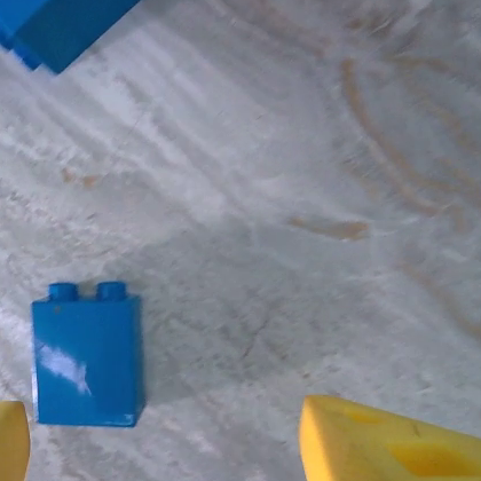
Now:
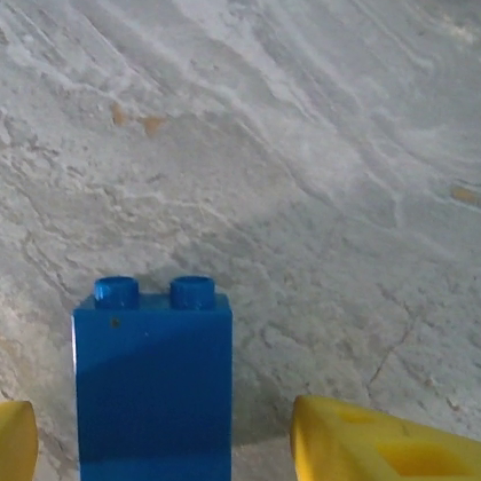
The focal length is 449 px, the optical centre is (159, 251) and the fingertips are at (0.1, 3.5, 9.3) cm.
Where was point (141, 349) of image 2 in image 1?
[74, 329]
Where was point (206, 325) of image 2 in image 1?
[115, 311]
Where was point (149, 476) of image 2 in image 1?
[82, 417]
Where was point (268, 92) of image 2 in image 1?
[163, 158]
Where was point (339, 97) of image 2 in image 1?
[209, 160]
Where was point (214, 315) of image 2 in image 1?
[120, 304]
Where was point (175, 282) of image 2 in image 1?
[99, 284]
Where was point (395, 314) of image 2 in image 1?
[257, 307]
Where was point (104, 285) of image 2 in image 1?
[54, 287]
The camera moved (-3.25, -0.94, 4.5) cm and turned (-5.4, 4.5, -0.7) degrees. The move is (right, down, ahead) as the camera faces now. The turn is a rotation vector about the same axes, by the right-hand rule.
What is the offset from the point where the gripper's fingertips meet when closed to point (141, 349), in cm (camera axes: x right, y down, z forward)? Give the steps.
Match in image 1: (74, 329)
Lens distortion: small
Corrected for the turn = (74, 329) rotated by (5.4, -4.5, 0.7) degrees = (37, 286)
Shift in x = 37 - 141 = -104 px
Pixels from centre = 37 - 159 = -122 px
Depth = (focal length × move right - pixels from centre × move ahead) / shift = (449 × (-3.25) - (-122) × 4.5) / (-104) = (-1459.25 - (-549)) / (-104) = -910.25 / (-104) = 8.8 cm
Right of the camera = (x - centre x) × depth / focal length = (141 - 159) × 8.8 / 449 = -0.4 cm
Down from the camera = (y - centre y) × depth / focal length = (349 - 251) × 8.8 / 449 = 1.9 cm
Offset = (right, down, depth) - fingertips = (-0.4, 1.9, 8.8) - (0.1, 3.5, 9.3) = (-0.5, -1.6, -0.5) cm
Between the fingers? maybe
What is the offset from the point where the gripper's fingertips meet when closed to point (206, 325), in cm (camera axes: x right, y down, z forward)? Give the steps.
Match in image 1: (115, 311)
Lens distortion: small
Corrected for the turn = (115, 311) rotated by (5.4, -4.5, 0.7) degrees = (79, 268)
Shift in x = 79 - 206 = -127 px
Pixels from centre = 79 - 159 = -80 px
Depth = (focal length × move right - pixels from centre × move ahead) / shift = (449 × (-3.25) - (-80) × 4.5) / (-127) = (-1459.25 - (-360)) / (-127) = -1099.25 / (-127) = 8.7 cm
Right of the camera = (x - centre x) × depth / focal length = (206 - 159) × 8.7 / 449 = 0.9 cm
Down from the camera = (y - centre y) × depth / focal length = (325 - 251) × 8.7 / 449 = 1.4 cm
Offset = (right, down, depth) - fingertips = (0.9, 1.4, 8.7) - (0.1, 3.5, 9.3) = (0.8, -2.1, -0.6) cm
Between the fingers? no
